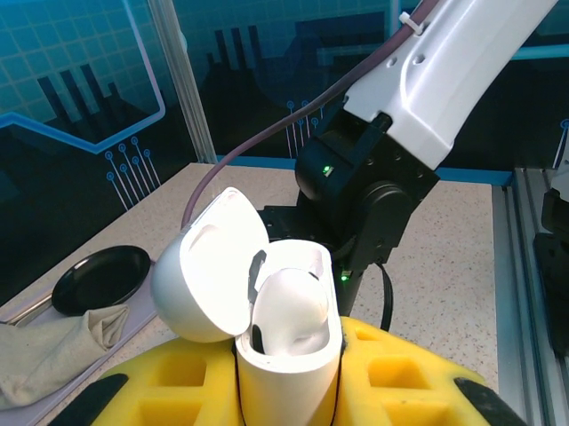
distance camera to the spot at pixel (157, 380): 63 millimeters
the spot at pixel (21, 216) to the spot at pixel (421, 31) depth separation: 385 millimeters
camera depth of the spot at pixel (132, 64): 732 millimeters
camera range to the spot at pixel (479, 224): 536 millimeters
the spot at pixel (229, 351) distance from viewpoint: 69 millimeters
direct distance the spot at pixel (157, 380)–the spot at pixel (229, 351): 14 millimeters
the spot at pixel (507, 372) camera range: 356 millimeters
